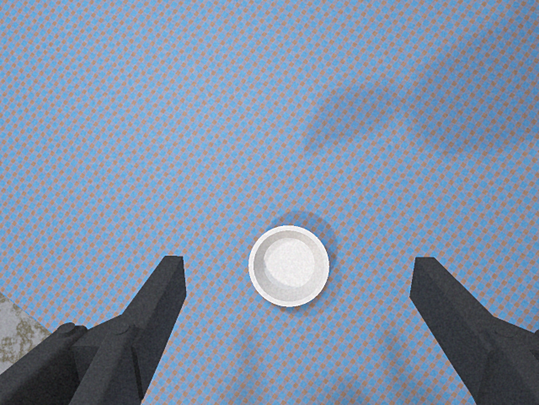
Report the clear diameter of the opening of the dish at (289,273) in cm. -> 5
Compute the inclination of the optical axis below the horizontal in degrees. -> 85
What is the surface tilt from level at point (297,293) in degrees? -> 66
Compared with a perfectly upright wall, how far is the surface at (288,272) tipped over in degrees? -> 90
